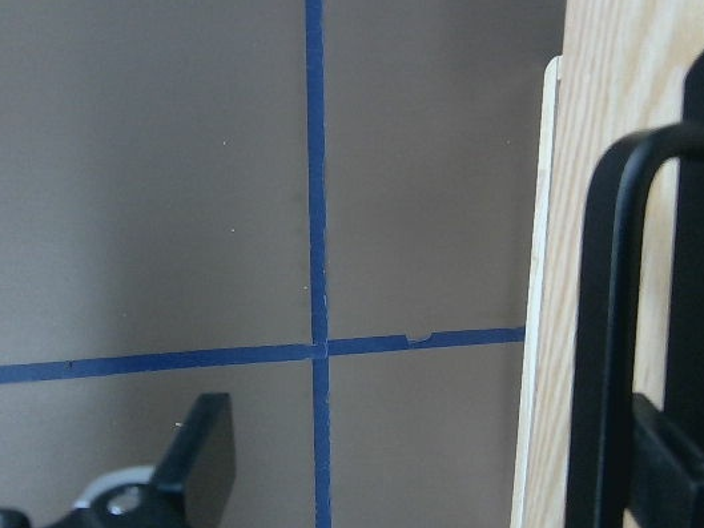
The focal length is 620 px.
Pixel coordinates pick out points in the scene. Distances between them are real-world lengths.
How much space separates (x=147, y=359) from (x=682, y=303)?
284 millimetres

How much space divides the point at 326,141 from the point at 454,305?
127mm

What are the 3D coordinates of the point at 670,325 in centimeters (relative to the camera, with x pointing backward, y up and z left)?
(-15.7, -1.6, -8.1)

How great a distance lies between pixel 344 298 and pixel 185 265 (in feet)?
0.303

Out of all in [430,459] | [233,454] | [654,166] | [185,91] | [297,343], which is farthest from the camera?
[430,459]

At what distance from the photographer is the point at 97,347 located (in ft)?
1.142

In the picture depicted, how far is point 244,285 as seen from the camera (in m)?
0.359

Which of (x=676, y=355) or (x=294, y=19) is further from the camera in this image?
(x=294, y=19)

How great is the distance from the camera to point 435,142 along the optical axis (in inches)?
14.54

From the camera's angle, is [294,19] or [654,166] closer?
[654,166]

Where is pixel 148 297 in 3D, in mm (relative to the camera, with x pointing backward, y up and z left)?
(-350, -18, 113)

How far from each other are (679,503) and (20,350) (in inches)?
13.04

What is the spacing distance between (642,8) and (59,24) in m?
0.277

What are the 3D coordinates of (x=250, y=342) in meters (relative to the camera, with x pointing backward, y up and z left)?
(-0.364, -0.046, 0.059)

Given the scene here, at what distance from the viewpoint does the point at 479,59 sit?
14.49 inches

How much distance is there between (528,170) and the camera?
1.255 ft

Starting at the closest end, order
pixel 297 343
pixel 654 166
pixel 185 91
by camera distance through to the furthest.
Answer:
pixel 654 166
pixel 185 91
pixel 297 343

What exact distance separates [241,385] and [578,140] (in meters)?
0.227

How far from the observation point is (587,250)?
0.441 ft

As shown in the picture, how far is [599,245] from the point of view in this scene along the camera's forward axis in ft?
0.430

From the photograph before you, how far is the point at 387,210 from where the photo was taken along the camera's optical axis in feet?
1.210

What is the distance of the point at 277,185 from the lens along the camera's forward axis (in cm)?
35.5
